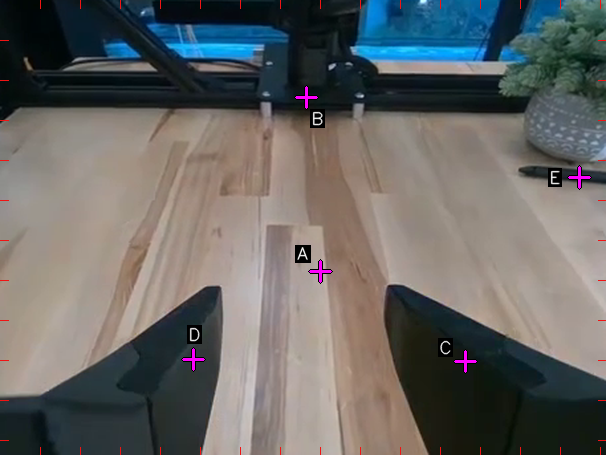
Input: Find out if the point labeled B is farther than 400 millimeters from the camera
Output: yes
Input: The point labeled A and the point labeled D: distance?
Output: Approximately 230 millimeters.
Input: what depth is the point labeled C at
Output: Close to 73 millimeters.
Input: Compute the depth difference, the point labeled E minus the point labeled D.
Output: The point labeled E is farther by 333 millimeters.
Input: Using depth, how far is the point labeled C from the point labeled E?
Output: The distance is about 408 millimeters.
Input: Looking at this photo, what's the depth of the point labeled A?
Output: Around 302 millimeters.
